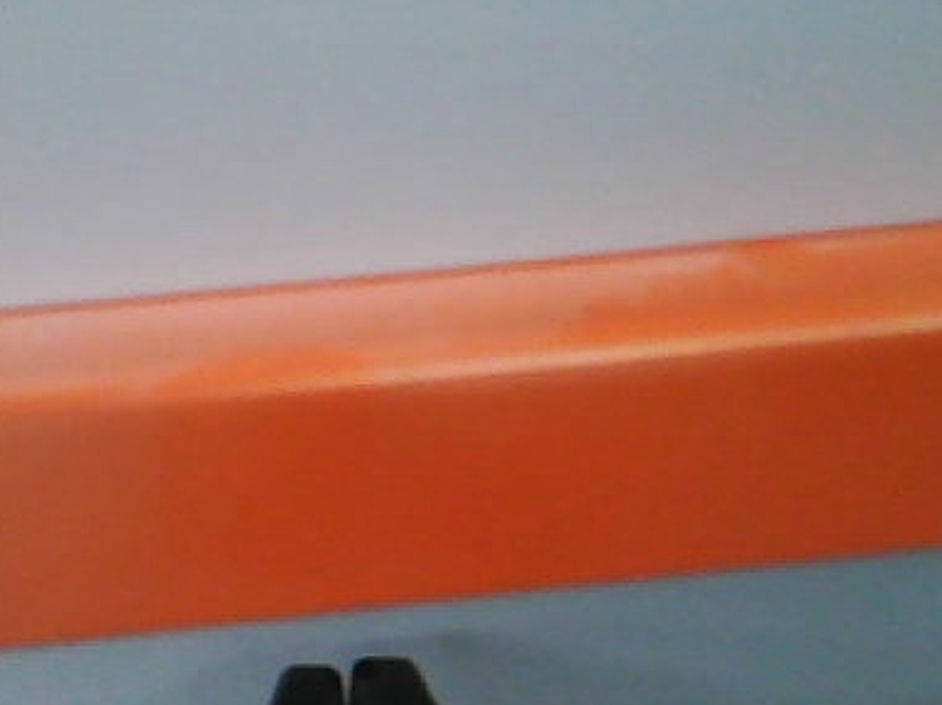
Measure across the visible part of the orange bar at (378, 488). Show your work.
Physical size ≈ 2.9 cm
Endpoints: (359, 282), (389, 603)
Size in the image = √((389 − 359)² + (603 − 282)²) = 322 px
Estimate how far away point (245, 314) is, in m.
0.105
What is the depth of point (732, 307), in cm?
10.2
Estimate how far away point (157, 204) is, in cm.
10.5
